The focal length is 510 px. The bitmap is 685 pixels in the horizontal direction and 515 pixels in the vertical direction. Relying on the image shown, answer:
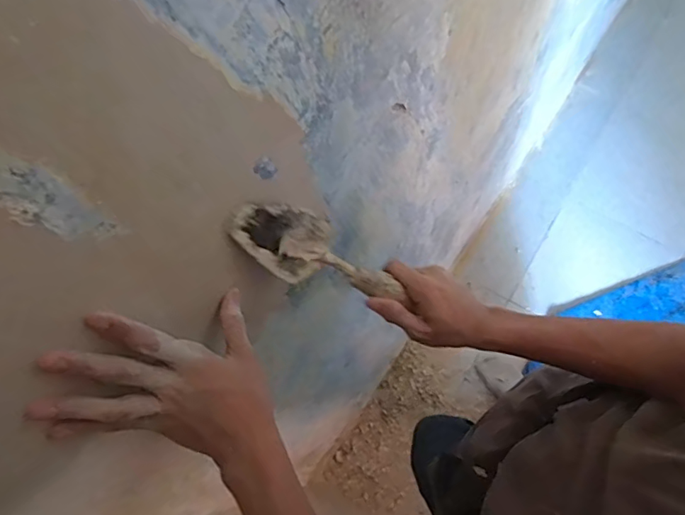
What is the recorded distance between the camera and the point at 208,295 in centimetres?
43.3

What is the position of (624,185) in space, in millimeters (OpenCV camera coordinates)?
(890, -229, 1484)

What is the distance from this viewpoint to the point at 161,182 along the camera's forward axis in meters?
0.334

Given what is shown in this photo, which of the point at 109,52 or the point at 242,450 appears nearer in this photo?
the point at 109,52

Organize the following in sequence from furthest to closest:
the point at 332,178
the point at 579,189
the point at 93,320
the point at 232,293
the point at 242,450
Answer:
the point at 579,189, the point at 332,178, the point at 232,293, the point at 242,450, the point at 93,320

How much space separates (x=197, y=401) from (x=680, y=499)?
1.054 feet

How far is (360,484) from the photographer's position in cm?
131.5

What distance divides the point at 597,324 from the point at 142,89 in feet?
1.335

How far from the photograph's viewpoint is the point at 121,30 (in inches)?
10.35

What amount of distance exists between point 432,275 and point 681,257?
128.7 centimetres

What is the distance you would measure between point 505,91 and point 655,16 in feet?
3.919

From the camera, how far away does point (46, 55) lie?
242mm

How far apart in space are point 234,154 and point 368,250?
0.373 metres

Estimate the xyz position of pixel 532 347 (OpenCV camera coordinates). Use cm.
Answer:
(18.7, 8.9, 46.9)

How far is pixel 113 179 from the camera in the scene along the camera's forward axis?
0.998 feet

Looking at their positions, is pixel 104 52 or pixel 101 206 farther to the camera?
pixel 101 206

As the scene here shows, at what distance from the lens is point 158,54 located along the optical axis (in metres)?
0.286

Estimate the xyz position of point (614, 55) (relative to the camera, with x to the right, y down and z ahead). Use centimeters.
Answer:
(91.9, -68.0, 161.7)

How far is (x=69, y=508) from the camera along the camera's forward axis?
19.39 inches

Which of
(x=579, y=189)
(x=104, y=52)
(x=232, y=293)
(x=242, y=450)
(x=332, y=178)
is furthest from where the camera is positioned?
(x=579, y=189)

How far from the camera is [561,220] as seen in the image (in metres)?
1.477

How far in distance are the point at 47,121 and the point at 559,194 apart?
1.498m

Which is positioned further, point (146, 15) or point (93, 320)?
point (93, 320)
